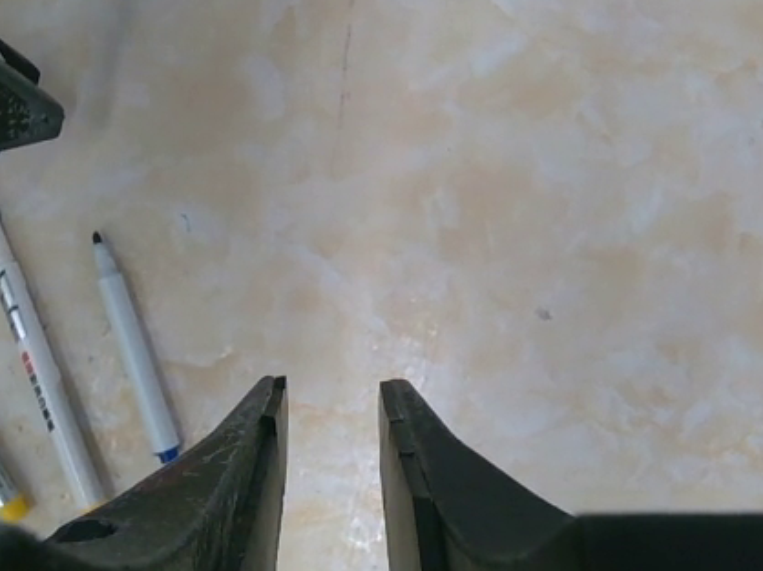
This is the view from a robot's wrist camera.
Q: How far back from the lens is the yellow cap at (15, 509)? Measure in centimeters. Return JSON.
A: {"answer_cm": 25.6}
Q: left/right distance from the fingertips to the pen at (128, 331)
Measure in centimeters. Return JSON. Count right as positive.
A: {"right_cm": -7.7}
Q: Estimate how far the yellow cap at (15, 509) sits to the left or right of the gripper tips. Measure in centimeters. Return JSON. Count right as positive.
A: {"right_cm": -11.8}
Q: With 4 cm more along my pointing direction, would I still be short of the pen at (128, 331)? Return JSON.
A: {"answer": true}
